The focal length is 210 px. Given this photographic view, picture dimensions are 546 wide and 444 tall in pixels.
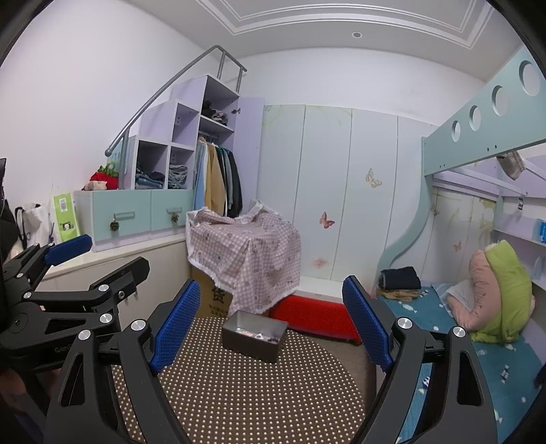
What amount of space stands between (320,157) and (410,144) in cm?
79.1

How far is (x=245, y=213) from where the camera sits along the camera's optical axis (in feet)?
6.044

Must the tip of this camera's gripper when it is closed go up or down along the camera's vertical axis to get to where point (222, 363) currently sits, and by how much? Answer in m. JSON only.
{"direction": "down", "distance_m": 0.277}

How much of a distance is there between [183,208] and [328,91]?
1.542 meters

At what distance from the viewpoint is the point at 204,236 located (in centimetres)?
121.2

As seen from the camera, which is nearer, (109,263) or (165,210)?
(109,263)

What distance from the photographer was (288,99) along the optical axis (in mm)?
1657

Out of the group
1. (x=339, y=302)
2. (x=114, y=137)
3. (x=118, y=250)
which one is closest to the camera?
(x=118, y=250)

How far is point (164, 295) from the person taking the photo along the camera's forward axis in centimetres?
110.8

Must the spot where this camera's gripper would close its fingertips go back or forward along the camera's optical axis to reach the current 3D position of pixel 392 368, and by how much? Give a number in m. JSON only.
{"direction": "back", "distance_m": 0.073}

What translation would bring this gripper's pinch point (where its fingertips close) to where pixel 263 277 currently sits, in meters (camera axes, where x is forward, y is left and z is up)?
(1.107, 0.030, -0.262)

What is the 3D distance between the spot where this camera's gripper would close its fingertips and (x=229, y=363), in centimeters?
40.4

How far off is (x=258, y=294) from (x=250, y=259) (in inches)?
9.96

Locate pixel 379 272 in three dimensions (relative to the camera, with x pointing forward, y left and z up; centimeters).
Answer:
(154.1, -90.7, -36.6)

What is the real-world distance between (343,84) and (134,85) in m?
1.691

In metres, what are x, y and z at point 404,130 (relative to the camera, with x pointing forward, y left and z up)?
(1.333, -1.116, 0.795)

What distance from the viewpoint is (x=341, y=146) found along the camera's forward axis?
61.41 inches

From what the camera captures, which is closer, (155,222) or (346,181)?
(155,222)

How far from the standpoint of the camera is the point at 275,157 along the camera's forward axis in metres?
1.764

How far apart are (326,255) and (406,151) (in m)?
1.116

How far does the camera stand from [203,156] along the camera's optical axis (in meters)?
1.385

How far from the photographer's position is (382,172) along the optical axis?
146.5cm

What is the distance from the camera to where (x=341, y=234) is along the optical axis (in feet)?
5.442

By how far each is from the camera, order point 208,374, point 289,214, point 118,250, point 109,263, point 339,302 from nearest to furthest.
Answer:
1. point 208,374
2. point 109,263
3. point 118,250
4. point 339,302
5. point 289,214

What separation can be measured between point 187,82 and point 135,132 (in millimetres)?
586

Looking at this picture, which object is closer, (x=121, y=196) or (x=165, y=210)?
(x=121, y=196)

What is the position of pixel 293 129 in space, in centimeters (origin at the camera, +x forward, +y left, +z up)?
(167.6, -21.7, 84.1)
